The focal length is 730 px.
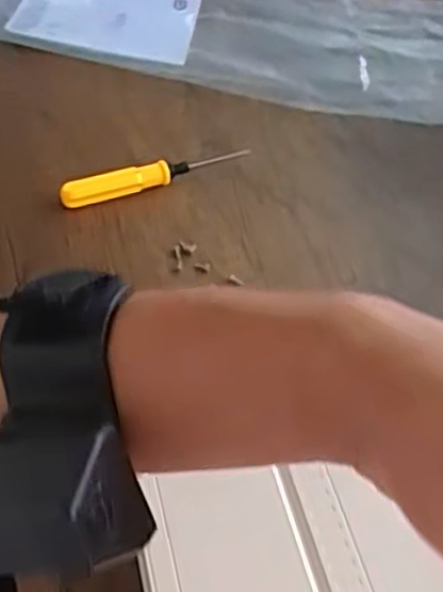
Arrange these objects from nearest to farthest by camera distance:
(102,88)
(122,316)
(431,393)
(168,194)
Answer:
(431,393) → (122,316) → (168,194) → (102,88)

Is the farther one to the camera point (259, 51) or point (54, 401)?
point (259, 51)

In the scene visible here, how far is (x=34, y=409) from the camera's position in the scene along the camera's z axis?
0.208 meters

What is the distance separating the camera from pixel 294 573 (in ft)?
0.928

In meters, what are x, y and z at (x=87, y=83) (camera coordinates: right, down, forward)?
(-0.097, -0.153, 0.523)

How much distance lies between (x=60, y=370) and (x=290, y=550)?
13.1 centimetres

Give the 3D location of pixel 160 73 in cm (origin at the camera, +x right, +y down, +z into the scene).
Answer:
(-4.6, -16.5, 54.1)

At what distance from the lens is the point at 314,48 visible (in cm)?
56.9

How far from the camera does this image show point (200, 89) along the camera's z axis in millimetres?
534

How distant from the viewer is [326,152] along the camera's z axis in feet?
1.668

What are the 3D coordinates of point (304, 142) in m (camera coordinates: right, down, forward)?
(0.057, -0.108, 0.521)

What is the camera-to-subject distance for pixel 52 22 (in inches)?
21.85

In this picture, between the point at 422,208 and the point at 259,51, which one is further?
the point at 259,51

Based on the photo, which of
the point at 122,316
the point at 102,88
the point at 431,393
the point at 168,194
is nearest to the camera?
the point at 431,393

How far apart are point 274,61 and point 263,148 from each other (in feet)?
0.305

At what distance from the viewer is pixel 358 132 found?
0.517 m

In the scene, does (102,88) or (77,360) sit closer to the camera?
(77,360)

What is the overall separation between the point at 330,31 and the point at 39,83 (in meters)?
0.237

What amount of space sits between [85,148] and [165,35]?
135 mm

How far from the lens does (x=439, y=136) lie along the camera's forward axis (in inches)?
20.59

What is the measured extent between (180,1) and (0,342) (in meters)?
0.478

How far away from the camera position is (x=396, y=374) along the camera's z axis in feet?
0.542

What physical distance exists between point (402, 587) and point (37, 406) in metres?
0.161
